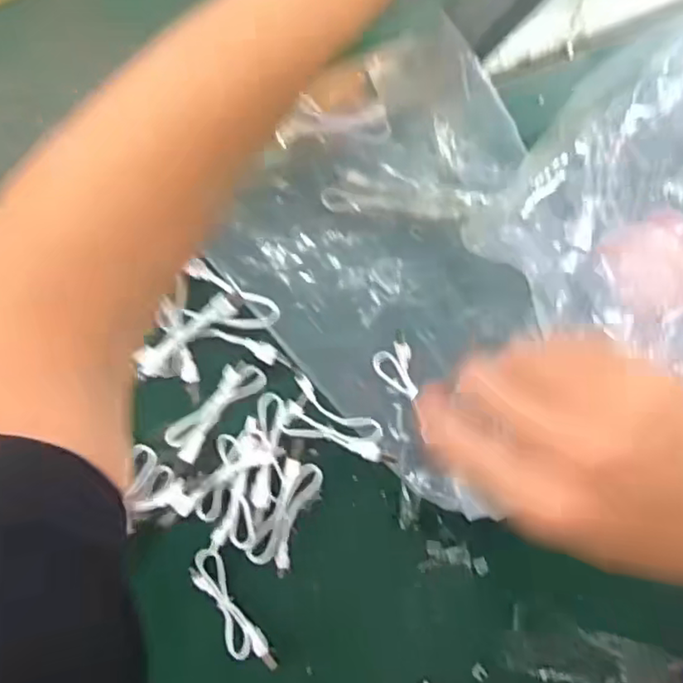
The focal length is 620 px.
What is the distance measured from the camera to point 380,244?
375 millimetres

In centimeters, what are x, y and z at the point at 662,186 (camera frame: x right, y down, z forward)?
(19.8, -9.6, 39.7)

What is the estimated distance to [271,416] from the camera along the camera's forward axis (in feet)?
1.187

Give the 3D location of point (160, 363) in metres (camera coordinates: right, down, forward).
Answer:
(-0.104, 0.012, 0.348)

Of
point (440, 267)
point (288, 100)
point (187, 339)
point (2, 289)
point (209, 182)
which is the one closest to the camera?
point (2, 289)

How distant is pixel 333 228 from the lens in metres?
0.370

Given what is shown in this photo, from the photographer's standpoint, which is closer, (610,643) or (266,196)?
(266,196)

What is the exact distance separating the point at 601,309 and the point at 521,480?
16.3cm

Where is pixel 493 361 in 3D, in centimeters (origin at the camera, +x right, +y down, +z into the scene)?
(6.0, 0.8, 25.2)

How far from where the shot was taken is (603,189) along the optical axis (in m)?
0.390

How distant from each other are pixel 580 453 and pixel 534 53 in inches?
10.71

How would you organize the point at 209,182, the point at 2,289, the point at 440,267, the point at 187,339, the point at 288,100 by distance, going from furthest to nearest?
1. the point at 440,267
2. the point at 187,339
3. the point at 288,100
4. the point at 209,182
5. the point at 2,289

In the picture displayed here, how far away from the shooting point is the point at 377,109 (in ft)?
1.179

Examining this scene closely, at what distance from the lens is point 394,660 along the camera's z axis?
395 mm

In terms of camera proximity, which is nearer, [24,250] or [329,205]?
[24,250]

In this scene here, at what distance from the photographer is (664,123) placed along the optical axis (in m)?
0.385

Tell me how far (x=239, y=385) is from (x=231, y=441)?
0.034 meters

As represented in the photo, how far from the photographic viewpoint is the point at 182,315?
348mm

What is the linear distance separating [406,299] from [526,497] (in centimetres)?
17.6

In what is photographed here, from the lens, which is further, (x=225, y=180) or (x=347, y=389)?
(x=347, y=389)

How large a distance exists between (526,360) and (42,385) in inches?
6.86

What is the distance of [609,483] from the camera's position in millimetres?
218

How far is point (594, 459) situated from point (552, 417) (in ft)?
0.065
